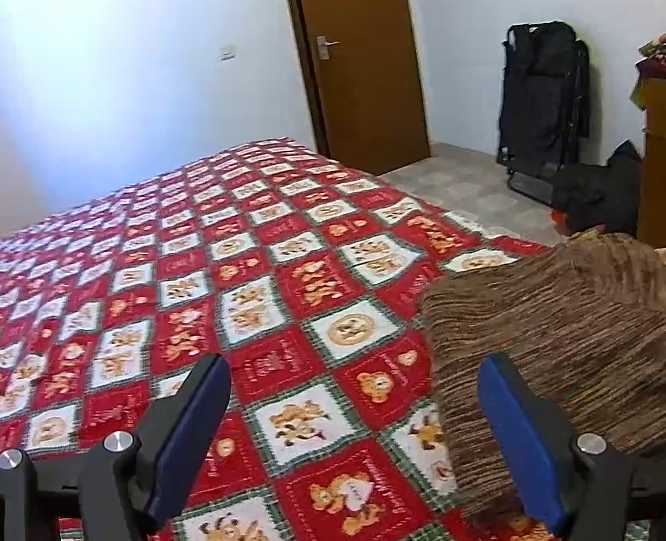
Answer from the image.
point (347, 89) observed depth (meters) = 2.29
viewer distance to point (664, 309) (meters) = 0.21
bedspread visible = Y
